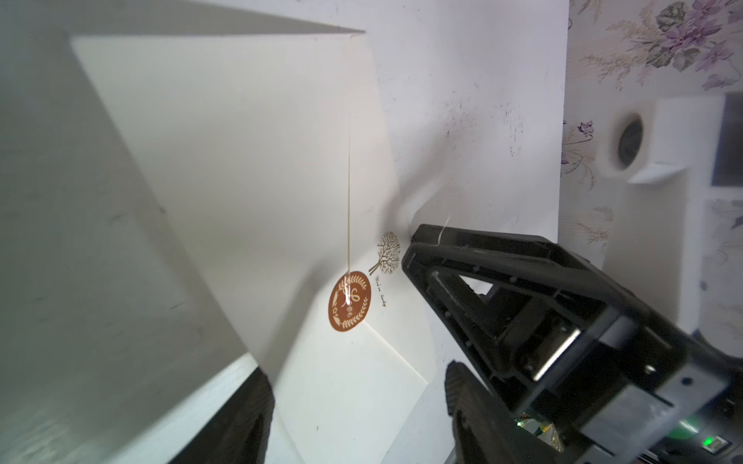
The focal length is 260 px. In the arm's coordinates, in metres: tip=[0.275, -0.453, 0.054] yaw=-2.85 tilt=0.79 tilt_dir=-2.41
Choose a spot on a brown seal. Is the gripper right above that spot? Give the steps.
Brown seal: pixel (349, 301)
Where the gripper would land: (312, 332)
Gap right in the picture ≈ 0.022 m
Gap up in the picture ≈ 0.008 m
Picture right, in the arm's axes = (cos(yaw), sin(yaw)) = (cos(-2.85), sin(-2.85)) = (-0.958, -0.287)
Picture up, in the arm's axes = (-sin(yaw), cos(yaw)) = (0.287, -0.958)
Move = gap right × picture right + gap up × picture up = 0.022 × (-0.958, -0.287) + 0.008 × (0.287, -0.958) = (-0.019, -0.014) m
Goal = tip + move = (0.275, -0.453) + (-0.019, -0.014) = (0.256, -0.467) m
Length of the move = √((-0.019)² + (-0.014)²) = 0.024 m
Lined up (within 0.02 m)? 0.024 ≥ 0.02, so no
